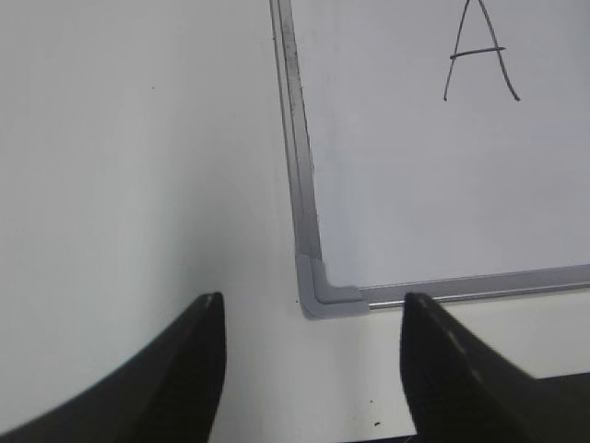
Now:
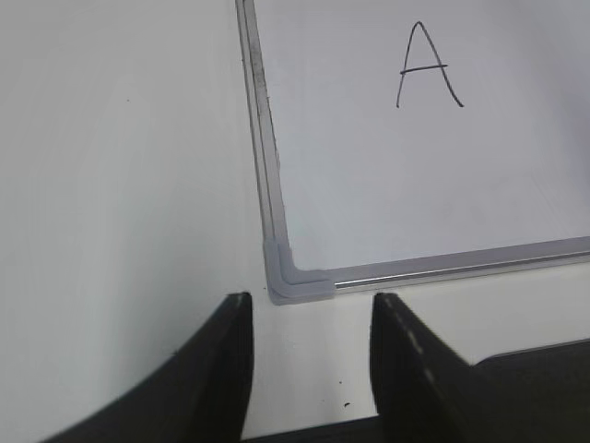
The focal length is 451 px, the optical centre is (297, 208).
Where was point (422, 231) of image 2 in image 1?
[463, 246]
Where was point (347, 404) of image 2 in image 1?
[377, 424]
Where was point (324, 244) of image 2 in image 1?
[359, 258]
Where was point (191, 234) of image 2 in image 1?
[223, 245]
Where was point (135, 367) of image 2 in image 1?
hidden
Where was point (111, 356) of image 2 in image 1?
hidden
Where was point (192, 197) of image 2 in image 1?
[223, 203]
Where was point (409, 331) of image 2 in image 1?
on the gripper
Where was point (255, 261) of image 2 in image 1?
[287, 275]
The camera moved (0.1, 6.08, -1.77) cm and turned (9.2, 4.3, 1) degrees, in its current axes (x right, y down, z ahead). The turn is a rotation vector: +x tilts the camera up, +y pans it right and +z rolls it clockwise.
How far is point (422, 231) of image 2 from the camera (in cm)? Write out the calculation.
In image 1: (463, 246)
Lens distortion: small
Corrected for the turn = (463, 246) rotated by (-9.2, -4.3, -1) degrees = (431, 316)
Shift in y = 316 - 231 = 85 px
Pixels from centre = 316 - 208 = 108 px
Depth = (focal length × move down - pixels from centre × move ahead) / shift = (451 × 6.08 - 108 × (-1.77)) / 85 = (2742.08 - (-191.16)) / 85 = 2933.24 / 85 = 34.5 cm
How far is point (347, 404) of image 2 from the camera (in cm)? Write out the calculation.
In image 1: (377, 424)
Lens distortion: small
Corrected for the turn = (377, 424) rotated by (-9.2, -4.3, -1) degrees = (353, 517)
Shift in y = 517 - 404 = 113 px
Pixels from centre = 517 - 208 = 309 px
Depth = (focal length × move down - pixels from centre × move ahead) / shift = (451 × 6.08 - 309 × (-1.77)) / 113 = (2742.08 - (-546.93)) / 113 = 3289.01 / 113 = 29.1 cm
